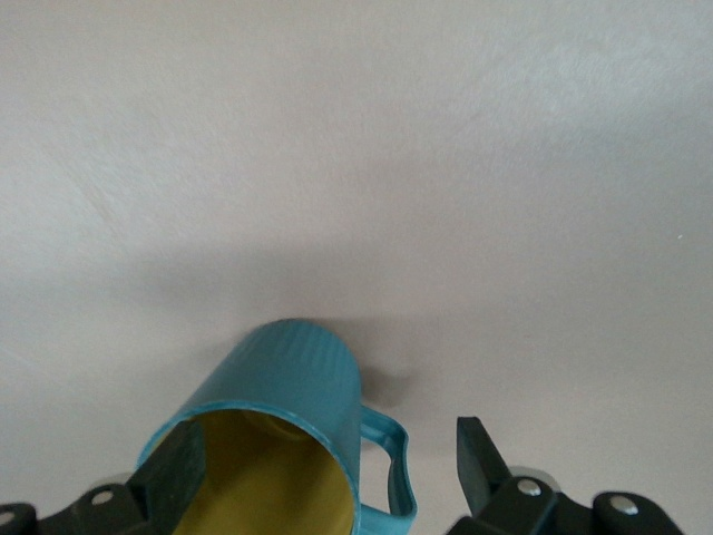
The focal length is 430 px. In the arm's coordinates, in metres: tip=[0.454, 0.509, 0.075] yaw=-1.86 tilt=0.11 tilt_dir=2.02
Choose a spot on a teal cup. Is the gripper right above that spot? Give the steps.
Teal cup: at (291, 369)
Spot straight below the gripper: (331, 423)
Offset right in the image ≈ -0.018 m
Offset up in the image ≈ 0.015 m
Image right, in the arm's axes = (cos(yaw), sin(yaw)) = (cos(-1.86), sin(-1.86)) = (-0.285, -0.958)
Image up, in the arm's axes = (-sin(yaw), cos(yaw)) = (0.958, -0.285)
Move = offset right × image right + offset up × image up = -0.018 × (-0.285, -0.958) + 0.015 × (0.958, -0.285) = (0.019, 0.013) m
Target = tip + move = (0.454, 0.509) + (0.019, 0.013) = (0.473, 0.522) m
Distance to move = √(0.019² + 0.013²) = 0.023 m
Lined up (within 0.02 m)? 0.023 ≥ 0.02, so no
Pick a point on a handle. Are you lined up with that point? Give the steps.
Handle: at (394, 469)
Spot straight below the gripper: (331, 423)
Offset right in the image ≈ 0.025 m
Offset up in the image ≈ -0.043 m
Image right, in the arm's axes = (cos(yaw), sin(yaw)) = (cos(-1.86), sin(-1.86)) = (-0.285, -0.958)
Image up, in the arm's axes = (-sin(yaw), cos(yaw)) = (0.958, -0.285)
Move = offset right × image right + offset up × image up = 0.025 × (-0.285, -0.958) + (-0.043) × (0.958, -0.285) = (-0.048, -0.012) m
Target = tip + move = (0.454, 0.509) + (-0.048, -0.012) = (0.406, 0.497) m
Distance to move = √((-0.048)² + (-0.012)²) = 0.049 m
Lined up (within 0.02 m)? 0.049 ≥ 0.02, so no
